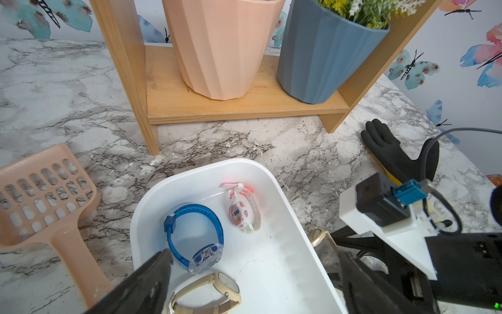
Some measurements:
on the wrist cam picture how far up or down is the storage box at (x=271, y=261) from where the fingers aim
No need to be exact. Answer: Down by 5 inches
How far must the fingertips go to be at the peach slotted scoop? No need to be exact. Answer: 11 inches
How far would my fingertips travel in a straight line to get to the blue watch at (x=195, y=233)? No need to be exact. Answer: 6 inches
Tell me the distance from the viewpoint to the storage box. No need to be exact. Answer: 9 inches
How far forward must the end effector still travel before its fingertips come level with the beige round-faced watch at (x=320, y=236)? No need to be exact. Answer: 4 inches
Sideways adjustment for the beige round-faced watch at (x=320, y=236)? No need to be exact. Answer: Right by 4 inches
What side-to-side motion aligns the claw with the storage box? No need to be exact. Answer: Right by 1 inch
